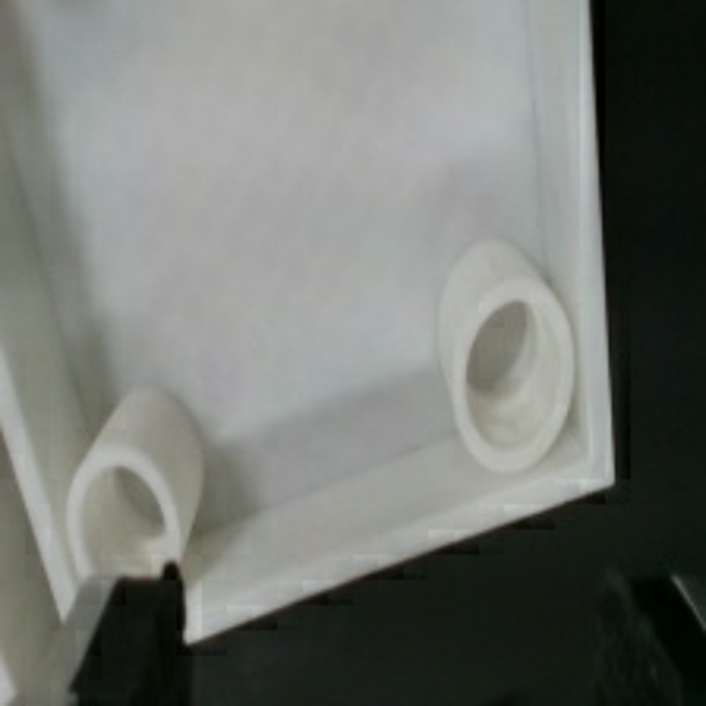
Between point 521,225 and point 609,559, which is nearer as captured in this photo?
point 521,225

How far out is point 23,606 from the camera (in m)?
0.161

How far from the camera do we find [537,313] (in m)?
0.142

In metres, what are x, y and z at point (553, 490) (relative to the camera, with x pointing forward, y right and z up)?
(0.138, 0.054, -0.022)

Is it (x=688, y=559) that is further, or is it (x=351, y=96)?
(x=688, y=559)

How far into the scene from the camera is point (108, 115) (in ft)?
0.475

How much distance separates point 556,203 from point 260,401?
0.096 meters

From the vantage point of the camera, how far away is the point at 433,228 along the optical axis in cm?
15.2

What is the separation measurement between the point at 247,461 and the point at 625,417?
0.128 meters

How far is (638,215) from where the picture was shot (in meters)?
0.155

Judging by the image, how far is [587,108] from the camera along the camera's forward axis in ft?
0.401

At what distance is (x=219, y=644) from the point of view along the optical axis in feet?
0.602

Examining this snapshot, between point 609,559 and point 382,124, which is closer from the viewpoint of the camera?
point 382,124

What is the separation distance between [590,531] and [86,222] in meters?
0.176

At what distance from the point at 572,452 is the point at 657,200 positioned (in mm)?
56

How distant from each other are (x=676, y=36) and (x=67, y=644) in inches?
6.71

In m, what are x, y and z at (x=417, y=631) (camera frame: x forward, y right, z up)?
(0.184, 0.022, -0.059)

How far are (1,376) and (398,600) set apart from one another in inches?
5.08

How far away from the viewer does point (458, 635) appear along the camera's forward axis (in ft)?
0.606

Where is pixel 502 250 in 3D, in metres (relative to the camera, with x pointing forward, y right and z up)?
(0.145, 0.042, 0.016)

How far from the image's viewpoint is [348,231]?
0.152 meters
